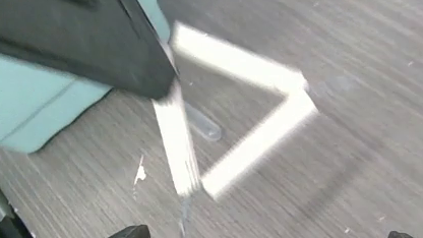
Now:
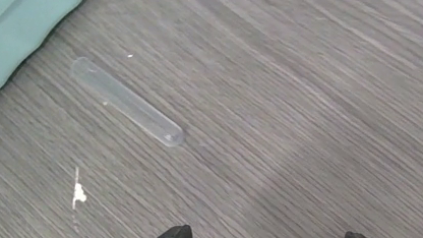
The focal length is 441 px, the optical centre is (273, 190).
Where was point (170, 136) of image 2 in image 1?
[212, 134]
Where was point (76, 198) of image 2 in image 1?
[138, 177]
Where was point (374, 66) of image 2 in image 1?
[356, 94]
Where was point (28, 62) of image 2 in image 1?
[118, 87]
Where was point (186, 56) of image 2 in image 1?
[229, 84]
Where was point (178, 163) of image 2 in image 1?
[215, 154]
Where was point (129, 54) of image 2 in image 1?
[190, 82]
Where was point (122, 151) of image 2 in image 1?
hidden
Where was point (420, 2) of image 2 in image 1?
[389, 55]
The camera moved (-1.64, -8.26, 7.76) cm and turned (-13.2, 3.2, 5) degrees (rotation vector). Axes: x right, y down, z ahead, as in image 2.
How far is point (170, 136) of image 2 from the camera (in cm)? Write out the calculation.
In image 1: (212, 134)
Lens distortion: small
Corrected for the turn = (212, 134) rotated by (13.2, -3.2, -5) degrees = (173, 32)
Disparity in y = 32 - 136 = -104 px
Pixels from centre = 32 - 190 = -158 px
Depth = (focal length * move down - pixels from centre * move ahead) / disparity = (441 * (-8.26) - (-158) * 7.76) / (-104) = (-3642.66 - (-1226.08)) / (-104) = -2416.58 / (-104) = 23.2 cm
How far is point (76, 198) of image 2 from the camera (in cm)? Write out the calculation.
In image 1: (138, 177)
Lens distortion: small
Corrected for the turn = (138, 177) rotated by (13.2, -3.2, -5) degrees = (101, 85)
Disparity in y = 85 - 198 = -113 px
Pixels from centre = 85 - 190 = -105 px
Depth = (focal length * move down - pixels from centre * move ahead) / disparity = (441 * (-8.26) - (-105) * 7.76) / (-113) = (-3642.66 - (-814.8)) / (-113) = -2827.86 / (-113) = 25.0 cm
